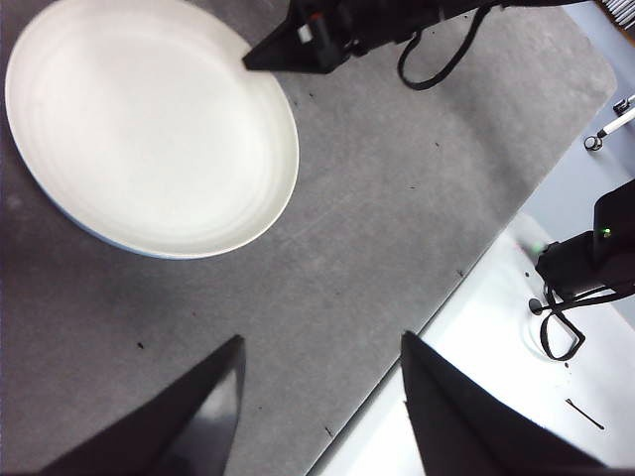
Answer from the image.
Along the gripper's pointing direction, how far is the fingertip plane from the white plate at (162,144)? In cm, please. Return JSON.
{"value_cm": 24.9}
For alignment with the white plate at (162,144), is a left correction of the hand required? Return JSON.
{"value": true}
